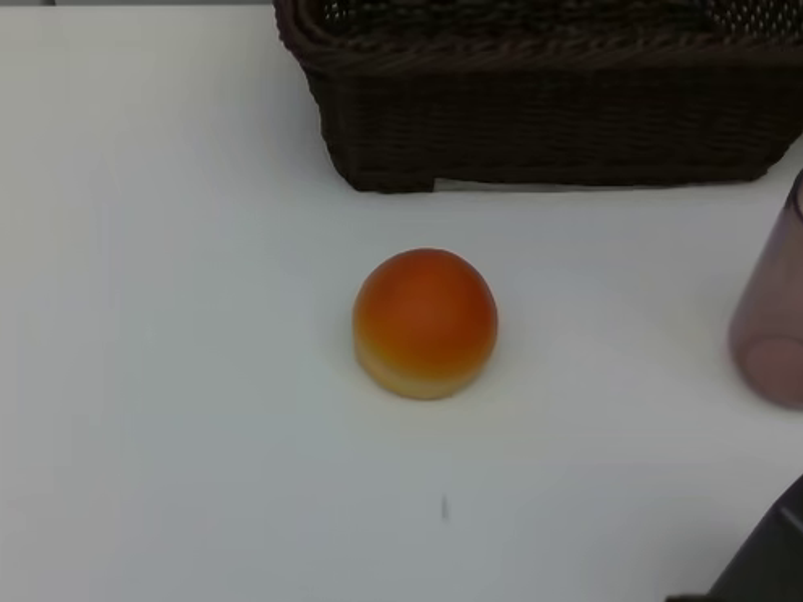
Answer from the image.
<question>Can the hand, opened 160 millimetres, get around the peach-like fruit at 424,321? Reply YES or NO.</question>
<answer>YES</answer>
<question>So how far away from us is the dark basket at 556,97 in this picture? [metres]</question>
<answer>Somewhere near 0.463 metres.</answer>
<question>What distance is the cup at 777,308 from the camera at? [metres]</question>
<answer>I'd say 0.411 metres.</answer>
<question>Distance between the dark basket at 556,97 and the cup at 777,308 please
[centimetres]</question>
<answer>That's roughly 14.0 centimetres.</answer>
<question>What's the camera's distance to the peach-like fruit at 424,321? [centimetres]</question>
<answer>It's 42.4 centimetres away.</answer>
